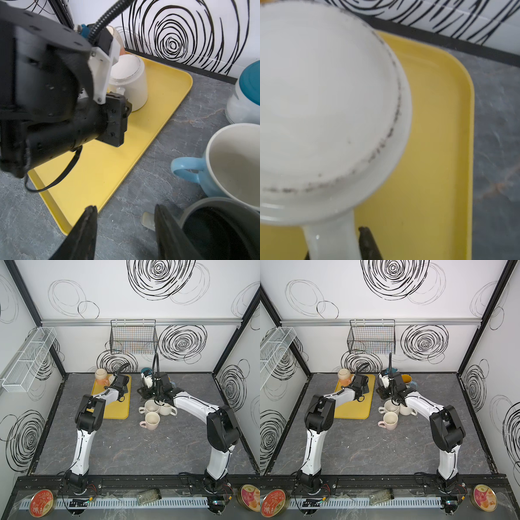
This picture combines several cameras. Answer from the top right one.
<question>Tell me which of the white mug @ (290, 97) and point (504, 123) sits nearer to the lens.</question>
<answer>the white mug @ (290, 97)</answer>
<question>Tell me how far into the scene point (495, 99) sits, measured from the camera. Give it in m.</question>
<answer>0.203 metres</answer>
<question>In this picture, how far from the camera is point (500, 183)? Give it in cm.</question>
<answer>17.5 centimetres</answer>
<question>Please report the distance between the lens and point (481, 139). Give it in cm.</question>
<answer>18.3 centimetres</answer>
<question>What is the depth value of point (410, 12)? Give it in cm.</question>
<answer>22.4 centimetres</answer>
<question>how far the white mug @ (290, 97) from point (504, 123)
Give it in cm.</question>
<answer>18.8 centimetres</answer>
